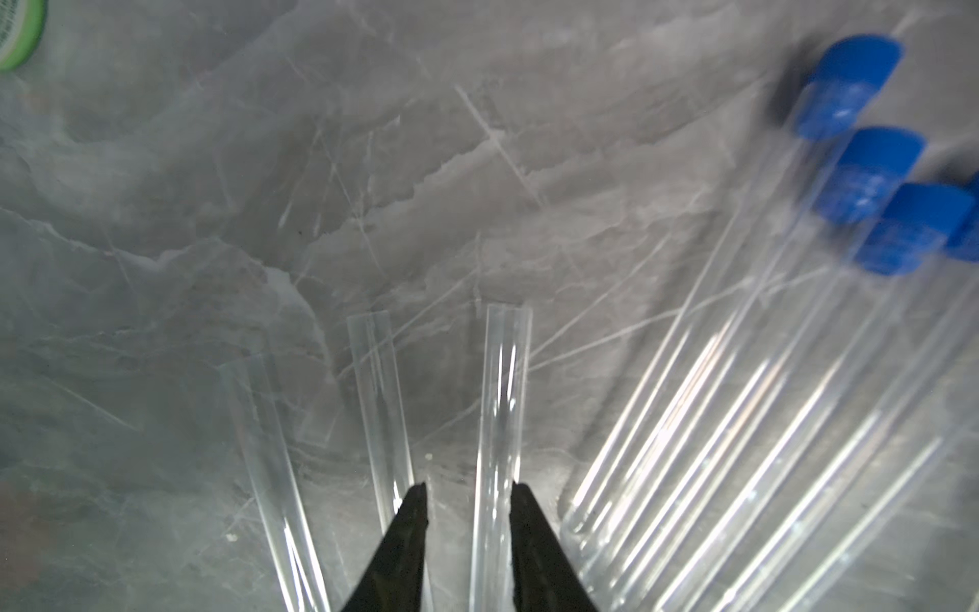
How far do the fingertips need to slide left or right to match up with the blue stopper at column 854, row 67? Give it in centimeters. 9.4 centimeters to the right
Where does the blue stopper at column 854, row 67 lie vertically with respect to the gripper's line of approach, according to the wrist camera? Give it in centimeters. 9.9 centimeters up
Depth of the blue stopper at column 854, row 67 from the viewer? Give it in centimeters. 8.5 centimeters
